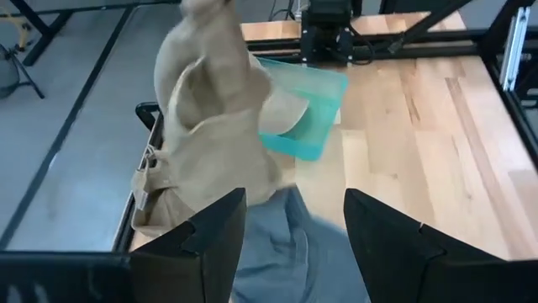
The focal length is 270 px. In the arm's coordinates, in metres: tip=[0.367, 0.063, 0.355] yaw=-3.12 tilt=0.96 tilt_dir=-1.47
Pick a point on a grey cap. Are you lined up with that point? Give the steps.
Grey cap: pixel (290, 253)
Spot straight below the gripper: below the image
Error right in the image ≈ -0.019 m
Error up in the image ≈ 0.056 m
Image right, in the arm's axes = (cos(yaw), sin(yaw)) = (cos(-3.12), sin(-3.12)) = (-1.000, -0.022)
Image up, in the arm's axes = (-sin(yaw), cos(yaw)) = (0.022, -1.000)
Move = error right · image right + error up · image up = -0.019 · (-1.000, -0.022) + 0.056 · (0.022, -1.000) = (0.020, -0.056) m
Target = tip + move = (0.367, 0.063) + (0.020, -0.056) = (0.387, 0.007) m
Distance to move = √(0.020² + (-0.056)²) = 0.059 m
Lined up (within 0.02 m)? 0.059 ≥ 0.02, so no
